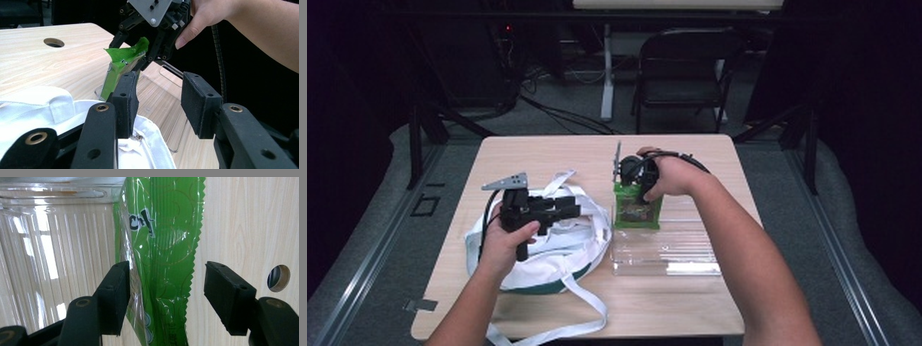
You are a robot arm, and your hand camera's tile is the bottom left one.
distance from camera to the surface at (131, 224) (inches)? Approximately 2.8 in
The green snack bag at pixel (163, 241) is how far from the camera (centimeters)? Approximately 7.1 cm
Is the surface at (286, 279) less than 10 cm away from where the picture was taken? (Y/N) N
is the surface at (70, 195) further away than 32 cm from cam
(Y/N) N
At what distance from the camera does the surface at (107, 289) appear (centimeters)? Approximately 7.0 cm
